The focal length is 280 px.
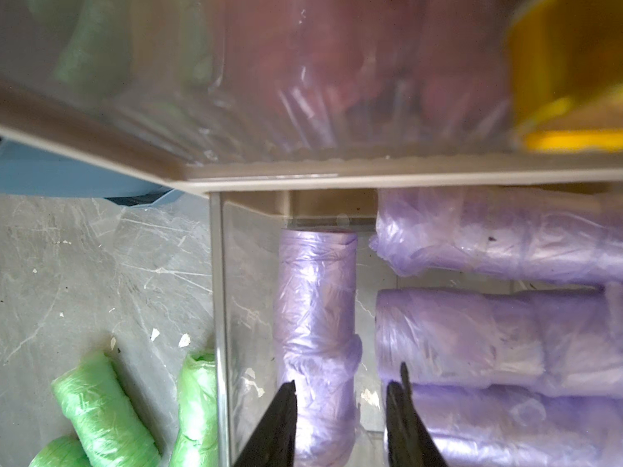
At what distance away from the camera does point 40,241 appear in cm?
30.3

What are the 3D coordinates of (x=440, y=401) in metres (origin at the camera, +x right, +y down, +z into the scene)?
(0.053, 0.064, 0.110)

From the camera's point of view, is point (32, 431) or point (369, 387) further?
point (32, 431)

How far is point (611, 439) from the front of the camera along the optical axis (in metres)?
0.10

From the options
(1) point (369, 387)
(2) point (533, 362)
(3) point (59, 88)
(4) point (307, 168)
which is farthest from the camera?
(1) point (369, 387)

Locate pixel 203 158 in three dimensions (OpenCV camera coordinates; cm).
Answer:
(-2.8, -1.9, 7.8)

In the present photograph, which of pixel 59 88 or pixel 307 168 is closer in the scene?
pixel 59 88

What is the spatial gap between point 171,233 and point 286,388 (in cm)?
22.4

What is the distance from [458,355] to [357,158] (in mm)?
82

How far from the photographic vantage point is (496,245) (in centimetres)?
9.9

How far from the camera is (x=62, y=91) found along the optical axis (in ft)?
0.16

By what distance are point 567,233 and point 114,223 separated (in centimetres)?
33.9

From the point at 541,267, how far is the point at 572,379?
4.0 centimetres

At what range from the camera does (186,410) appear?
222 mm

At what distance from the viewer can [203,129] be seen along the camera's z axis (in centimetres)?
6.3

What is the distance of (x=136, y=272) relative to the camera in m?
0.28

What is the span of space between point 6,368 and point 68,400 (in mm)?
119

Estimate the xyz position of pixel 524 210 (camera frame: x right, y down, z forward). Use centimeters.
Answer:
(7.9, -0.8, 9.8)

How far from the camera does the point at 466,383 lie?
0.351 ft

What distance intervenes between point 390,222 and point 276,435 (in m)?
0.07

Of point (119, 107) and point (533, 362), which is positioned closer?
point (119, 107)

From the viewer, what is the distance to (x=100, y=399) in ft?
0.82

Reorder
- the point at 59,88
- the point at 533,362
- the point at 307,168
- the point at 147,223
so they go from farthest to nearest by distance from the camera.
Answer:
the point at 147,223
the point at 533,362
the point at 307,168
the point at 59,88
